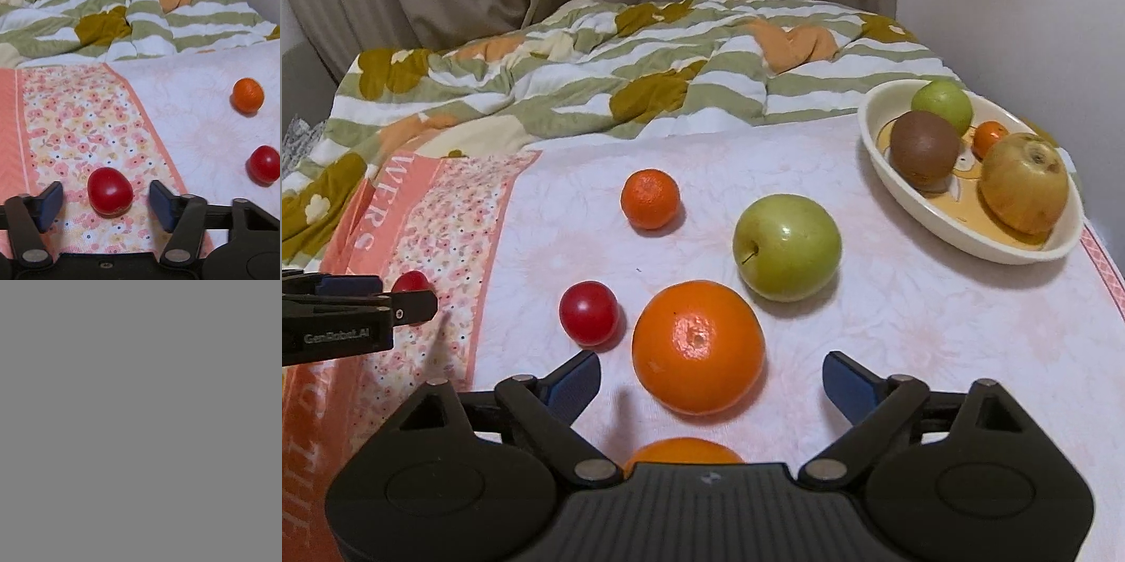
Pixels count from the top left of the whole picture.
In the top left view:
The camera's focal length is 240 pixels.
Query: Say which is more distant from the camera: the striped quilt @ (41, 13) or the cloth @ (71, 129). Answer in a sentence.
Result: My answer is the striped quilt.
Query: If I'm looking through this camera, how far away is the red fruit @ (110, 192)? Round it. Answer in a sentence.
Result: The depth is 6 inches.
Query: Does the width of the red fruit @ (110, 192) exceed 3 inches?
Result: No.
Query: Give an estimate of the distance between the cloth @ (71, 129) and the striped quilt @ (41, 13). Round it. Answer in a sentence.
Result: That's roughly 23 inches.
